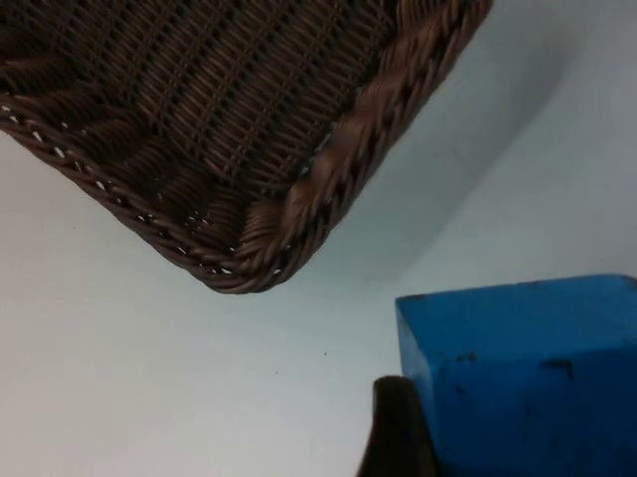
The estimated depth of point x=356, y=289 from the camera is thirty-two centimetres.
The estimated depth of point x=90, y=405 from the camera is thirty-three centimetres.
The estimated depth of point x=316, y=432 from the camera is thirty-two centimetres.
